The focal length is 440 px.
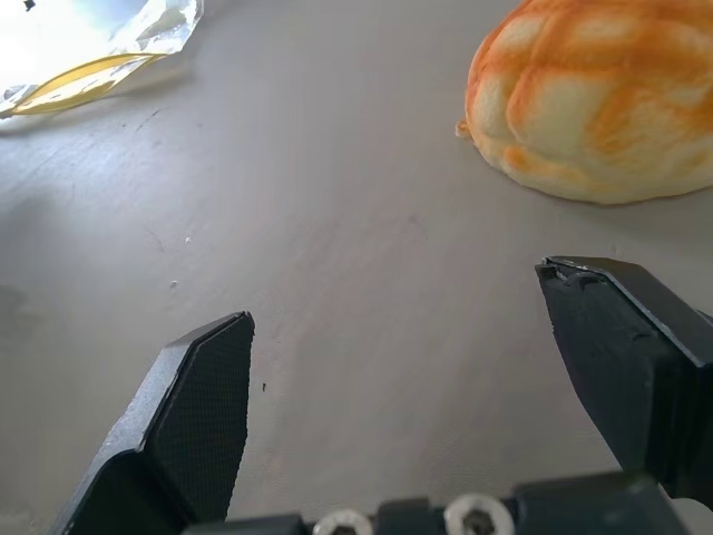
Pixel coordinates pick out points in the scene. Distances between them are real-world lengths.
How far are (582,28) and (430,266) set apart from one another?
8.1 centimetres

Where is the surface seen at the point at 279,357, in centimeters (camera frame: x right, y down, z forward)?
(-2.5, 3.1, 15.1)

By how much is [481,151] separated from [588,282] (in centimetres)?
8.4

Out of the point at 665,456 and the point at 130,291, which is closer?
the point at 665,456

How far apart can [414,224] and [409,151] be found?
1.58 inches

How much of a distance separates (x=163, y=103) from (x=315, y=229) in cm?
16.9

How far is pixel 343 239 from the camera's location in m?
0.172

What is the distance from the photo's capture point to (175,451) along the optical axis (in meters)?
0.065

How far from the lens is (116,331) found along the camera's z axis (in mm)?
173

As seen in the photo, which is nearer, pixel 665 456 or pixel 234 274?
pixel 665 456

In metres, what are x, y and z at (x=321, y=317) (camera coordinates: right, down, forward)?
(-0.011, 0.018, 0.155)

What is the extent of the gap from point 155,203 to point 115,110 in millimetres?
121

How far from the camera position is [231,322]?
0.312ft

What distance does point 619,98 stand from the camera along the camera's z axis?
4.43 inches

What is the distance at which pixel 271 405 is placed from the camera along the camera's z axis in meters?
0.142

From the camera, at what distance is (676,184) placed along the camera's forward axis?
12.9 cm

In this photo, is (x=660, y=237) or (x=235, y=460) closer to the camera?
(x=235, y=460)

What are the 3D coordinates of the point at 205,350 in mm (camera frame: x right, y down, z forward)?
(-27, 15, 80)

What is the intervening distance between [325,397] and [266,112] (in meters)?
0.162

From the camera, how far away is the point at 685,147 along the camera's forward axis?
0.385 ft

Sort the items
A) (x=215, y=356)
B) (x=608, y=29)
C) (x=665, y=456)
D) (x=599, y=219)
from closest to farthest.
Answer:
(x=665, y=456) < (x=215, y=356) < (x=608, y=29) < (x=599, y=219)

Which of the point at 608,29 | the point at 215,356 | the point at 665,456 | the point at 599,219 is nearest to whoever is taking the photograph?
the point at 665,456

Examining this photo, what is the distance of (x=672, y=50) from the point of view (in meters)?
0.107
